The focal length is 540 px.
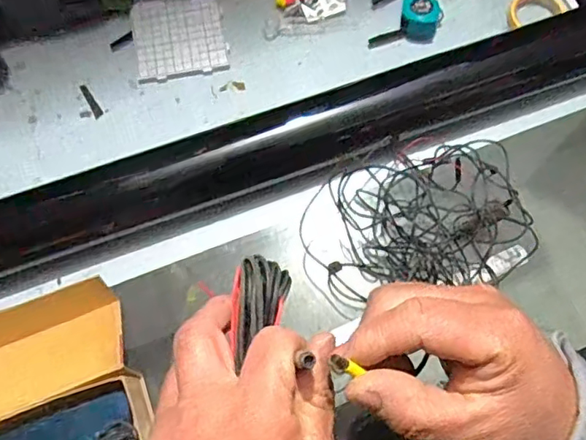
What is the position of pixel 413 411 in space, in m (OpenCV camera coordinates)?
(0.054, 0.085, 0.240)

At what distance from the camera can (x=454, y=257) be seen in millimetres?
756

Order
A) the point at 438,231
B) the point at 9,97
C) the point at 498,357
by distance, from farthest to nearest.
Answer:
the point at 9,97 > the point at 438,231 > the point at 498,357

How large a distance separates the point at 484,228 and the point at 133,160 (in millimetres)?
563

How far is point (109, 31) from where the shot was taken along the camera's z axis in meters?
0.914

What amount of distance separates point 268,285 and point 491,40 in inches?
31.46

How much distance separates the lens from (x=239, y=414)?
0.809 ft

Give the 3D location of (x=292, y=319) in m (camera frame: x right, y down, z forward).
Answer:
(0.001, 0.142, 0.785)

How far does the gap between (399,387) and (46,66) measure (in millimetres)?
853

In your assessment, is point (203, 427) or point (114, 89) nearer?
point (203, 427)

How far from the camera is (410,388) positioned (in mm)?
242

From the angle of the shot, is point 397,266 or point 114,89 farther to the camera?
point 114,89

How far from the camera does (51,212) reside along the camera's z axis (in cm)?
90.0

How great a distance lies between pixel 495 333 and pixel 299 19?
0.785m

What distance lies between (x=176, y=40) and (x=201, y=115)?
134mm

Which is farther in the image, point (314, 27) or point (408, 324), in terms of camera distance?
point (314, 27)

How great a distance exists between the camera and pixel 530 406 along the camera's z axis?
24.2cm

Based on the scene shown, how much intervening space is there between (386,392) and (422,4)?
0.784 meters

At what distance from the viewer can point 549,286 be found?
1447 millimetres

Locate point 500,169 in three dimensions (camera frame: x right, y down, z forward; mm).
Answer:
(296, -72, 747)

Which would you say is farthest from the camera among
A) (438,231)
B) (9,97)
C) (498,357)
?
(9,97)

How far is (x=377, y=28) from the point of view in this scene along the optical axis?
903mm

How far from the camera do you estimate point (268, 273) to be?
29.7 centimetres
